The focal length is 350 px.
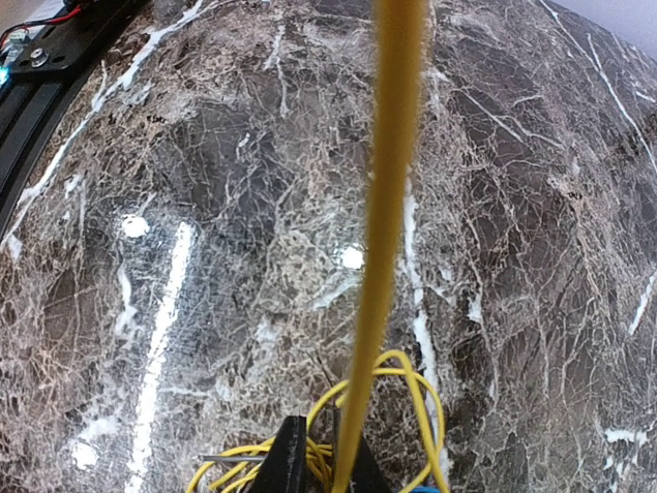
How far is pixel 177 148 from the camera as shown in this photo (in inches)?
5.80

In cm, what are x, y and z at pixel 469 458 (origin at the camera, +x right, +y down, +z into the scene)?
(5.3, 7.9, 11.0)

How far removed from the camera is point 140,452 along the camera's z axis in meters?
0.099

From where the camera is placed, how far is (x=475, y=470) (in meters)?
0.108

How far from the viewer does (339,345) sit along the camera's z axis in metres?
0.123

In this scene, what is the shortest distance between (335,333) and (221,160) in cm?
8.7

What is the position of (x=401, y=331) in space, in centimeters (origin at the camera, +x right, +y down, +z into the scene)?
(2.7, 3.1, 12.7)

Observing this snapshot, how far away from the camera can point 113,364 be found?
4.31 inches

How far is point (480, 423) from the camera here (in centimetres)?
11.6

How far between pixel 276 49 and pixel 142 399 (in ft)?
0.614

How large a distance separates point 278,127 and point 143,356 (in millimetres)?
114

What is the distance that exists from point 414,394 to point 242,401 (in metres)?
0.061

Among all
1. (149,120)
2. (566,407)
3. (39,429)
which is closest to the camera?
(39,429)

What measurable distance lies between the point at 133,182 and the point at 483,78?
0.677 feet

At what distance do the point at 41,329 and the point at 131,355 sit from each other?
45 millimetres

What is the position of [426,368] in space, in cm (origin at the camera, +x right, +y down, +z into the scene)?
(3.6, 4.5, 12.2)

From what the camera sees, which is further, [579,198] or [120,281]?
[579,198]

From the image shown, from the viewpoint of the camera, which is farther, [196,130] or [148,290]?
[196,130]

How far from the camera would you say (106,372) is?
0.354 feet

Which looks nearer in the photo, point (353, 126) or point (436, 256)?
point (436, 256)

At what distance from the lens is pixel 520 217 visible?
15.3 cm

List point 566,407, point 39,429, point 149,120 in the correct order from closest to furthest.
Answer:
point 39,429 < point 566,407 < point 149,120

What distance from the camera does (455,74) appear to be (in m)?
0.189
